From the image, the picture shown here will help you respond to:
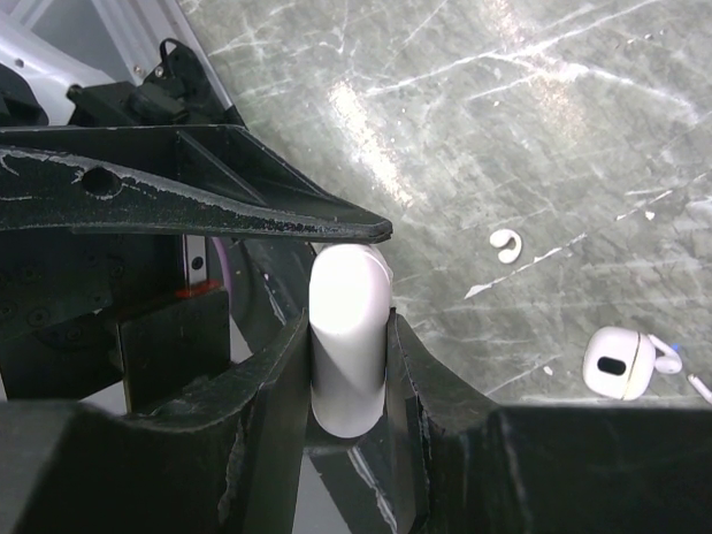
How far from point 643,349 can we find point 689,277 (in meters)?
0.063

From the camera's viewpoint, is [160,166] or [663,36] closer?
[160,166]

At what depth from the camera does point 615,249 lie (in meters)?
0.339

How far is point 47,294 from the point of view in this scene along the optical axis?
0.143 m

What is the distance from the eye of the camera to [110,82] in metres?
0.349

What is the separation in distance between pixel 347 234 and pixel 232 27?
0.396m

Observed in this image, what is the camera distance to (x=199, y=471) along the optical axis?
0.052 metres

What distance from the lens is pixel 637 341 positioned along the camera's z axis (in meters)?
0.324

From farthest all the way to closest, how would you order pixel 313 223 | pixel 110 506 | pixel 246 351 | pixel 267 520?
pixel 246 351
pixel 313 223
pixel 267 520
pixel 110 506

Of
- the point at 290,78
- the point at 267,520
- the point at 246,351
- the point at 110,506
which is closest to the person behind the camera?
the point at 110,506

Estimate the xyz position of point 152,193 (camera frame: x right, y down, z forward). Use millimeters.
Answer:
(-55, -20, 123)

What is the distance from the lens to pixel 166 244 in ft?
0.608

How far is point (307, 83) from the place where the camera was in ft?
1.369

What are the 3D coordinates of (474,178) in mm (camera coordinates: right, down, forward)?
(98, -73, 372)

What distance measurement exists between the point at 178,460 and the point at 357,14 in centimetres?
41.9

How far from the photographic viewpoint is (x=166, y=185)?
124 mm

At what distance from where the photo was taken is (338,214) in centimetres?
14.0

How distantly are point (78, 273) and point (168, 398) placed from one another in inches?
2.67

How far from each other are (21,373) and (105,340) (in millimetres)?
28

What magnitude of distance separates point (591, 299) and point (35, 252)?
1.164ft

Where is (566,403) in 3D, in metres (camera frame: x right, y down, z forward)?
(0.181, 0.117, 0.384)

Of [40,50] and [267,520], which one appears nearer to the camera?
[267,520]

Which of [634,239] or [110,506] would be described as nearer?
[110,506]
